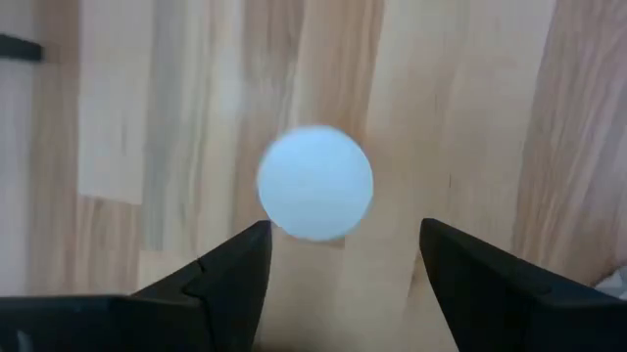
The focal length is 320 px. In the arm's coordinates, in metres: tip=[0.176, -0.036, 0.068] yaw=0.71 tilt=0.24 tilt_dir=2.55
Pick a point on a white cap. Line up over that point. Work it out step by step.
White cap: at (313, 183)
Where the gripper would land: (345, 222)
Offset right in the picture ~ -0.013 m
Offset up in the picture ~ 0.016 m
Picture right, in the arm's axes = (cos(yaw), sin(yaw)) = (cos(0.71), sin(0.71)) = (0.758, 0.652)
Picture up, in the arm's axes = (-sin(yaw), cos(yaw)) = (-0.652, 0.758)
Move = offset right * picture right + offset up * picture up = -0.013 * (0.758, 0.652) + 0.016 * (-0.652, 0.758) = (-0.020, 0.004) m
Target = tip + move = (0.176, -0.036) + (-0.020, 0.004) = (0.156, -0.032) m
Distance to move = sqrt((-0.020)**2 + 0.004**2) = 0.02040 m
Already lined up (within 0.02 m)? 0.02040 >= 0.02, so no
